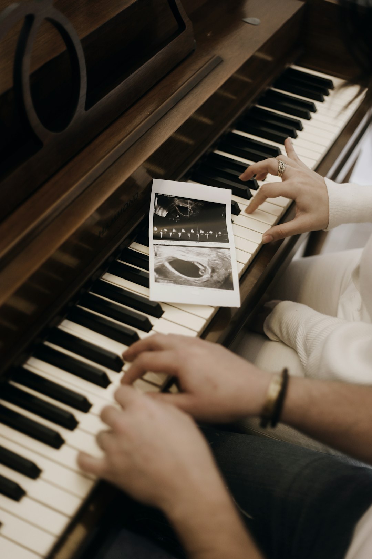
> Where along the depth axis is the black piano key @ [51, 389], counting from the camera? In millimeters, please.
792 millimetres
> Where along the depth axis is the ultrasound printout @ [192, 245], counting from the camera? In millimeters, please.
934 millimetres
> Where along the depth axis is the black beaded bracelet @ [275, 399], counting from the camera? In millimeters, please.
771 millimetres
